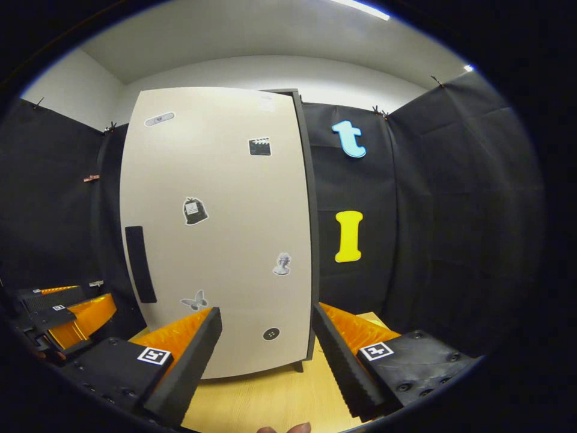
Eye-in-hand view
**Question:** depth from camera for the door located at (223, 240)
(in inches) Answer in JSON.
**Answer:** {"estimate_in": 12}

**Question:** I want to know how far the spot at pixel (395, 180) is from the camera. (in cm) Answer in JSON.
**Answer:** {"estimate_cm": 95}

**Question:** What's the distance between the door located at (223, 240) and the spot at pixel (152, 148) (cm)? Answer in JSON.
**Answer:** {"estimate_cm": 22}

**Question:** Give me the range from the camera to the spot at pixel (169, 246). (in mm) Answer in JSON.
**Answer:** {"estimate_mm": 265}

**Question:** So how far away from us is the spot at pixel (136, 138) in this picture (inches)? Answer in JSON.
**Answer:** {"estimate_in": 9}

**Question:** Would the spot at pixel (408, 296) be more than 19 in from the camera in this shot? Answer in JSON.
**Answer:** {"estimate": true}

